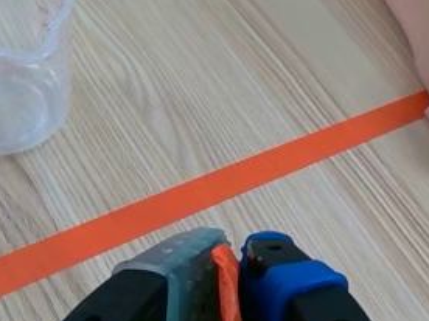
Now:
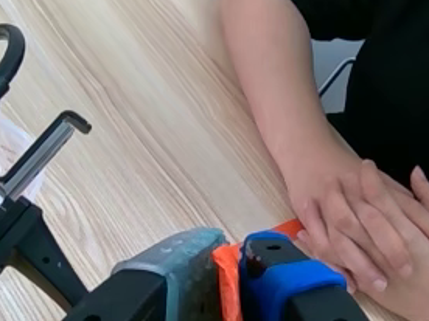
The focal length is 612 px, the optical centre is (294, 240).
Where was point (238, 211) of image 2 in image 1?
[349, 80]
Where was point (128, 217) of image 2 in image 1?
[205, 85]
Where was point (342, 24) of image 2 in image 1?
out of view
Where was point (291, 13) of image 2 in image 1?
out of view
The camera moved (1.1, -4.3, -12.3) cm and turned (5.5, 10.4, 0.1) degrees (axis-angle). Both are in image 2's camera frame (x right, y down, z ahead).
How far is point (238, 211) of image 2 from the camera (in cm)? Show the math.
In image 1: (349, 80)
Lens distortion: small
With the camera's turn undone = (349, 80) rotated by (-5.5, -10.4, -0.1) degrees = (237, 142)
Parallax in y = 142 − 211 = -69 px
Pixels from centre = 142 − 240 = -98 px
Depth = (focal length × move down − pixels from centre × move ahead) ÷ parallax = (612 × (-4.3) − (-98) × (-12.3)) ÷ (-69) = (-2631.6 − 1205.4) ÷ (-69) = -3837 ÷ (-69) = 55.6 cm
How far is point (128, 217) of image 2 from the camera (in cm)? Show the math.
In image 1: (205, 85)
Lens distortion: small
With the camera's turn undone = (205, 85) rotated by (-5.5, -10.4, -0.1) degrees = (90, 141)
Parallax in y = 141 − 217 = -76 px
Pixels from centre = 141 − 240 = -99 px
Depth = (focal length × move down − pixels from centre × move ahead) ÷ parallax = (612 × (-4.3) − (-99) × (-12.3)) ÷ (-76) = (-2631.6 − 1217.7) ÷ (-76) = -3849.3 ÷ (-76) = 50.6 cm
